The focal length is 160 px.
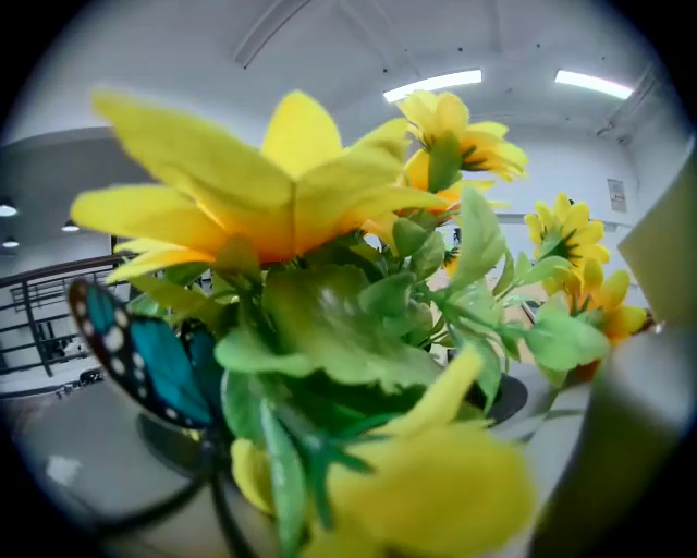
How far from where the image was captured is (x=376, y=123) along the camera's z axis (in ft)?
7.913

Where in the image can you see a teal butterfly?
[141,354]

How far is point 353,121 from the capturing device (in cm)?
237.0
